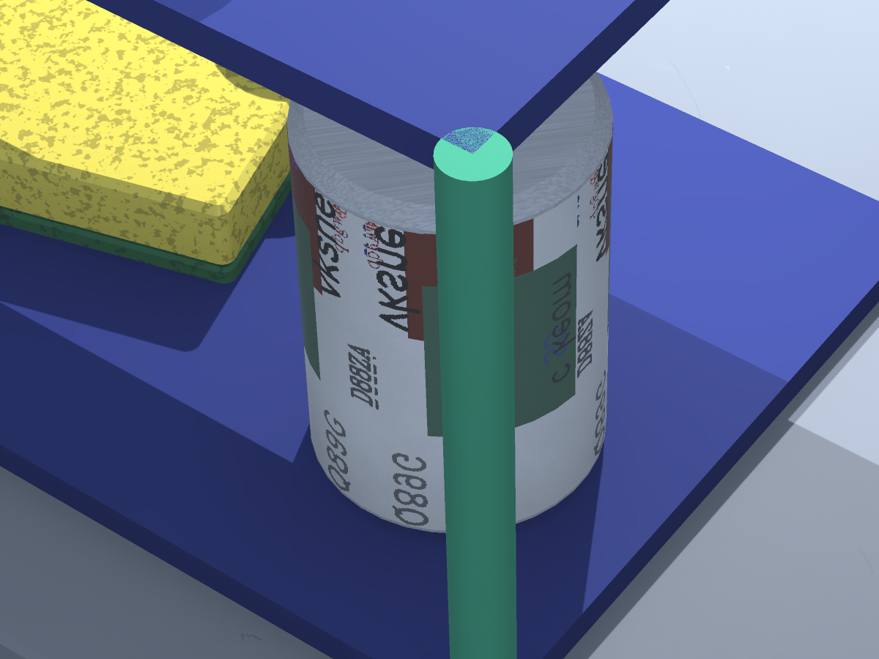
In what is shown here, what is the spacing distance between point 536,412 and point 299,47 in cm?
14.8

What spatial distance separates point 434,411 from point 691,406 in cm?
9.1

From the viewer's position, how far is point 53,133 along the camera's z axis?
828 mm

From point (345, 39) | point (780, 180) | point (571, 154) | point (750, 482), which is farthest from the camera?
point (780, 180)

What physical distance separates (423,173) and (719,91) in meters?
0.214

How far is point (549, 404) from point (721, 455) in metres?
0.064

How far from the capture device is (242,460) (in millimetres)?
783

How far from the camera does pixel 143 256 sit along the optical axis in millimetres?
830

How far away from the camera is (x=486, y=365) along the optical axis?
2.059 feet

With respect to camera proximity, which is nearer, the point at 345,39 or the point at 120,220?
the point at 345,39

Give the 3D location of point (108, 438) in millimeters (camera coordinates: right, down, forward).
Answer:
(-83, 27, 789)

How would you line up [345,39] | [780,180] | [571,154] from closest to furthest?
[345,39] < [571,154] < [780,180]

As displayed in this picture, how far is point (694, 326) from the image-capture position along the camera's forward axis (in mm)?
812

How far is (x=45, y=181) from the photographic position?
824 millimetres

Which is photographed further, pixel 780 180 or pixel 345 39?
pixel 780 180

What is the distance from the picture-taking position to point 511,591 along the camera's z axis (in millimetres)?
684

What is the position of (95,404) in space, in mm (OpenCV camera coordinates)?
(-87, 19, 798)

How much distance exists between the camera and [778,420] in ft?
2.627

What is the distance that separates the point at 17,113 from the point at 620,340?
0.172 metres

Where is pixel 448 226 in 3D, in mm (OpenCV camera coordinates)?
(2, -20, 602)

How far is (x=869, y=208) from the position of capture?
0.841m

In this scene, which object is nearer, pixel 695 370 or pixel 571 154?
pixel 571 154

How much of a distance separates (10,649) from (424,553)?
10.3cm
